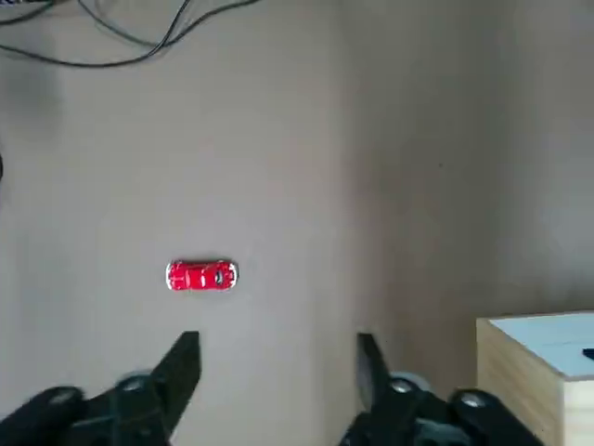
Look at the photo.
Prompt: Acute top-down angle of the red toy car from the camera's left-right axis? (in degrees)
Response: 1

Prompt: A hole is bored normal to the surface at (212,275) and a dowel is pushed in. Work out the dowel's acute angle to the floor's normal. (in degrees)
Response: 7

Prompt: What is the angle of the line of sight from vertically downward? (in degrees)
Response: 5

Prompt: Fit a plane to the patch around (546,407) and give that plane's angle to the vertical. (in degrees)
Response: 1

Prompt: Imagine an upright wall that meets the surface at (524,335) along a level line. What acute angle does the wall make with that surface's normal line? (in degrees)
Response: 89

